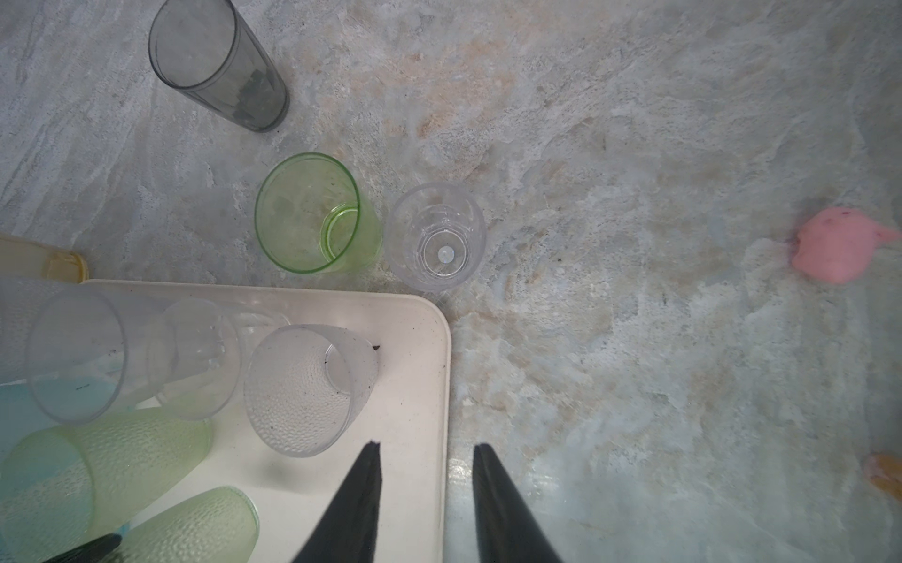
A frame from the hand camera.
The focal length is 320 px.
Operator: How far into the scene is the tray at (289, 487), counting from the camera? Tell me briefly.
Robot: 271mm.
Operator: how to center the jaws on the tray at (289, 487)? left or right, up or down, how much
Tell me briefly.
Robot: Move 115mm left and 183mm down to align with the tray at (289, 487).
